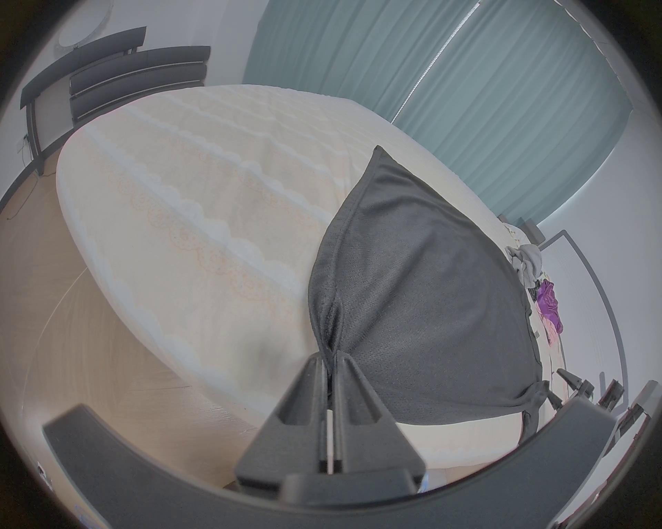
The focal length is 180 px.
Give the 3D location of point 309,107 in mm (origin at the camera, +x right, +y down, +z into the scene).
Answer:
(-57, -432, 390)

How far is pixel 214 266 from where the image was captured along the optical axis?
4.03 inches

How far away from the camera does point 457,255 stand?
0.790ft

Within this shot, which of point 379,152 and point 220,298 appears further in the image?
point 379,152

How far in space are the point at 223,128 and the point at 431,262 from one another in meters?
0.319

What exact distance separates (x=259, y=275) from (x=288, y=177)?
117 millimetres

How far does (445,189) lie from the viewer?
49.6 centimetres

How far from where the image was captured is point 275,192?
157 mm

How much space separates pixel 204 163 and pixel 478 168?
6.115ft

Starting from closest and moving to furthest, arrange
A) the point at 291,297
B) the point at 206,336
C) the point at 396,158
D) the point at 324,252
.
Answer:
1. the point at 206,336
2. the point at 291,297
3. the point at 324,252
4. the point at 396,158

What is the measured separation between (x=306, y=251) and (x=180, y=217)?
0.100m

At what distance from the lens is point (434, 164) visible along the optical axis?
73.0cm

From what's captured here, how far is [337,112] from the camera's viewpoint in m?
0.484

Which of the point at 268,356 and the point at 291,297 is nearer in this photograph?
the point at 268,356

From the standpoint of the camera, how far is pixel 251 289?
0.350 ft

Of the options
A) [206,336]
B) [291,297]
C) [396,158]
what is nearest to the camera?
[206,336]

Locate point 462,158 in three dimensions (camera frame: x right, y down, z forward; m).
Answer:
(1.112, -0.897, 1.151)

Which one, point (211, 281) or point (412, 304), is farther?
point (412, 304)

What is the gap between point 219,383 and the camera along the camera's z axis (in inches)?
3.13

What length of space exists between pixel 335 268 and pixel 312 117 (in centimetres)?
39.6

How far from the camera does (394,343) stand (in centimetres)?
12.2

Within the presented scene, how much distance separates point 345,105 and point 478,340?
39.10 inches

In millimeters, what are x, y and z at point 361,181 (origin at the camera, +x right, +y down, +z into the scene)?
(43, -116, 234)
